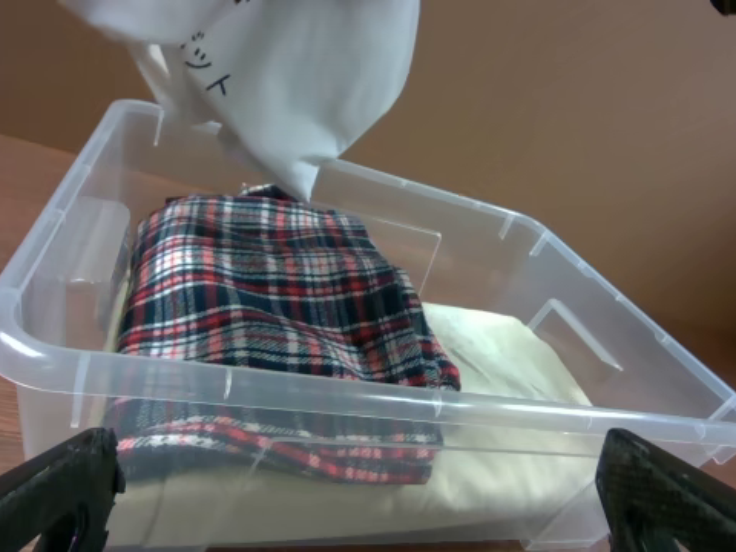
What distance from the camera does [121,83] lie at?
0.506 meters

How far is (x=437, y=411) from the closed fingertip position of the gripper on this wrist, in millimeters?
107

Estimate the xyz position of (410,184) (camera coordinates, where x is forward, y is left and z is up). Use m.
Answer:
(0.437, -0.037, 0.080)

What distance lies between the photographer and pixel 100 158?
0.260 m

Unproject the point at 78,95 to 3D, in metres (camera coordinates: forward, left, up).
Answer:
(0.506, 0.298, 0.186)

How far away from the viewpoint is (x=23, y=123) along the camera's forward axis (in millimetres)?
510

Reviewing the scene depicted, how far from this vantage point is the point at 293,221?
34.5cm

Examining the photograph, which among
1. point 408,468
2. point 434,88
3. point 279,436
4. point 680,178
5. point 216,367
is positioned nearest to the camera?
point 216,367

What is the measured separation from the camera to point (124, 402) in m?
0.169

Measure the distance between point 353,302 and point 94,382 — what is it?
0.543 feet

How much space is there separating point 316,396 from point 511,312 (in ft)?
1.139

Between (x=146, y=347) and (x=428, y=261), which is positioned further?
(x=428, y=261)

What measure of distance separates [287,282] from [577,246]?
0.560 metres

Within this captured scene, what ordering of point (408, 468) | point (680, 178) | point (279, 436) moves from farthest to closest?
point (680, 178)
point (408, 468)
point (279, 436)

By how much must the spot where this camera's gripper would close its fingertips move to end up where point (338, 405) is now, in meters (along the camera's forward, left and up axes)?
(0.085, 0.009, -0.013)

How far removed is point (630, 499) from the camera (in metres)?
0.085

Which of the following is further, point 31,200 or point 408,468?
point 31,200

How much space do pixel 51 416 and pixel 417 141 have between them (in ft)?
1.652

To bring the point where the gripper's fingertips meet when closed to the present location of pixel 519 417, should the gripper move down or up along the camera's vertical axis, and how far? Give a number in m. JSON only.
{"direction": "down", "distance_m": 0.026}

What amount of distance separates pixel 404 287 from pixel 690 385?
0.198 metres

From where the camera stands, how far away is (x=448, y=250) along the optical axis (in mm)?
478

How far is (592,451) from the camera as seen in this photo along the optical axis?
256 millimetres

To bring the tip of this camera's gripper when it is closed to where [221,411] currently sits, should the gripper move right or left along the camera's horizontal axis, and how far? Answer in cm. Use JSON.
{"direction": "left", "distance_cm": 5.2}

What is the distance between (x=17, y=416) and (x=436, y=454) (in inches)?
8.82

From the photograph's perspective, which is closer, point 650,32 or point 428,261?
point 428,261

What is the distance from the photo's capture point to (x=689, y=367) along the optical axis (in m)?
0.325

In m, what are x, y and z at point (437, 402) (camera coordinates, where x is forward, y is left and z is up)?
(0.196, -0.027, -0.050)
